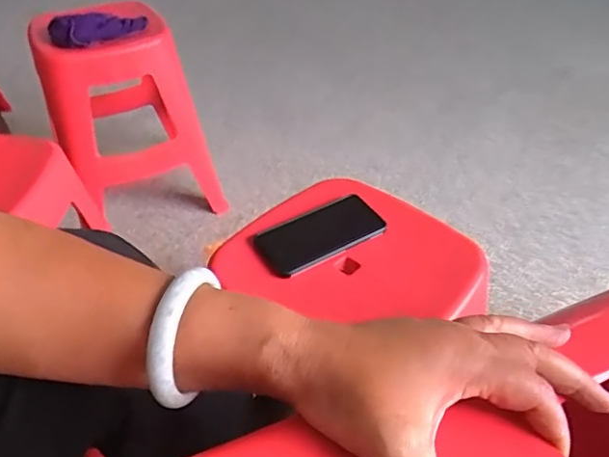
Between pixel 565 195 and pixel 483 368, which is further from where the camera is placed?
pixel 565 195

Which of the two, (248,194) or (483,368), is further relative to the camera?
(248,194)

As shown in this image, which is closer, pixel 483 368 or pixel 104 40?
pixel 483 368

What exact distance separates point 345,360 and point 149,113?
1.607 metres

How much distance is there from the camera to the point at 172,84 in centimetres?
125.7

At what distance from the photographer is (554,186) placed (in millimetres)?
1443

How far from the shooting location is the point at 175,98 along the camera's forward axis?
1.267 meters

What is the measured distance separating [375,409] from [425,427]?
0.025m

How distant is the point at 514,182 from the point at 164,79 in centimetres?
94.8

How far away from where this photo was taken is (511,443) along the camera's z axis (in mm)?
261

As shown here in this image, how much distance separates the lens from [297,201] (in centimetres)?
72.0

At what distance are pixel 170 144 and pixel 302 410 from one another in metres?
1.139

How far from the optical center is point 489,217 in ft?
4.434

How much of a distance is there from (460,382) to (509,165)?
4.556 feet

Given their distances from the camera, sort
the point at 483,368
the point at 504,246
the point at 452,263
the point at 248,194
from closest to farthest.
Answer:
the point at 483,368, the point at 452,263, the point at 504,246, the point at 248,194

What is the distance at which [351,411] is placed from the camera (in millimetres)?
239

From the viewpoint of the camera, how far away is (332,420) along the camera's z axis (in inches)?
9.67

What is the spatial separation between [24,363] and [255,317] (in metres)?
0.125

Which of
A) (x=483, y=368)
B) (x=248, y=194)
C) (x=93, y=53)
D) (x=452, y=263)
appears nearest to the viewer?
(x=483, y=368)

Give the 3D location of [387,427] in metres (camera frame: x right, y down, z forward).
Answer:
(0.036, 0.086, 0.232)

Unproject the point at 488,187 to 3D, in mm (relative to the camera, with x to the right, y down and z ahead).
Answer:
(513, -114, 1502)

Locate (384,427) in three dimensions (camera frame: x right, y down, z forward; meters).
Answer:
(0.035, 0.086, 0.232)

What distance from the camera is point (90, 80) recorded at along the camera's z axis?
1.181 meters
